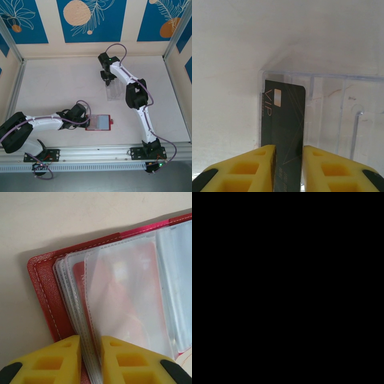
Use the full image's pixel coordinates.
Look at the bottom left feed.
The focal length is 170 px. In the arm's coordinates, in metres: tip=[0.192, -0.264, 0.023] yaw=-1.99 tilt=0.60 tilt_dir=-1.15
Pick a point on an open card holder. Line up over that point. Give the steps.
Open card holder: at (46, 294)
Where the gripper would land: (89, 343)
Gap right in the image ≈ -0.023 m
Gap up in the image ≈ 0.028 m
Image right, in the arm's axes = (cos(yaw), sin(yaw)) = (cos(-1.99), sin(-1.99)) = (-0.407, -0.913)
Image up, in the arm's axes = (-sin(yaw), cos(yaw)) = (0.913, -0.407)
Move = gap right × image right + gap up × image up = -0.023 × (-0.407, -0.913) + 0.028 × (0.913, -0.407) = (0.035, 0.010) m
Goal = tip + move = (0.192, -0.264) + (0.035, 0.010) = (0.227, -0.254) m
Length of the move = √(0.035² + 0.010²) = 0.036 m
Already lined up (within 0.02 m)? 0.036 ≥ 0.02, so no
